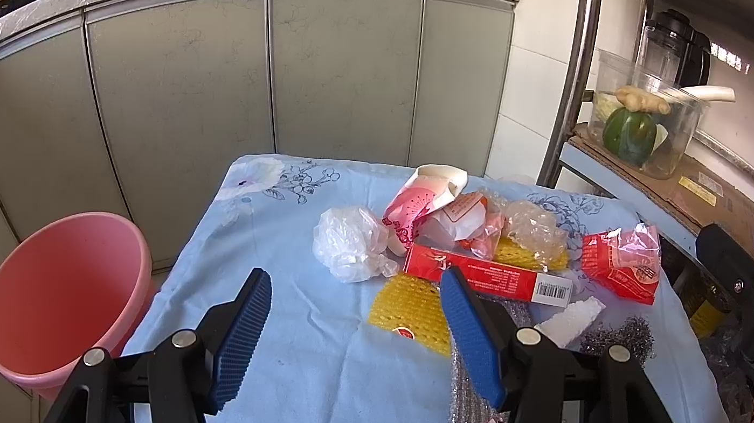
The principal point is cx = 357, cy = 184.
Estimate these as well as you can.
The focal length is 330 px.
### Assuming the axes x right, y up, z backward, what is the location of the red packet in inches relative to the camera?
(10.5, -2.8, -9.9)

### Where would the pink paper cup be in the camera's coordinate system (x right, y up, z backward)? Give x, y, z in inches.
(1.8, -0.4, -10.7)

